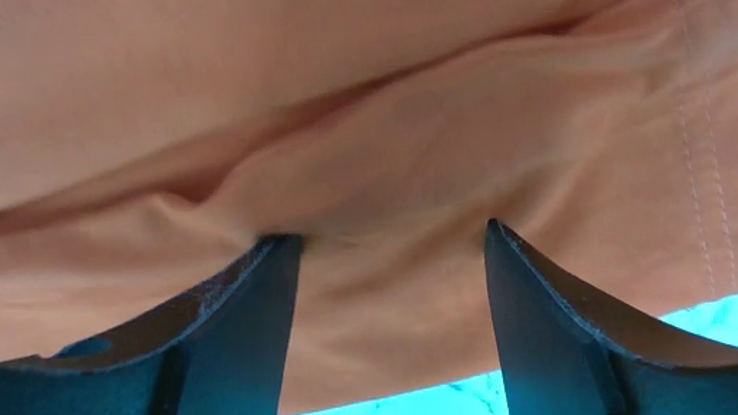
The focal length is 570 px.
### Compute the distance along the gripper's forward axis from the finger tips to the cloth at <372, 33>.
roughly 2.1 centimetres

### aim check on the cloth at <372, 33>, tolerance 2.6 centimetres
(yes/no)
no

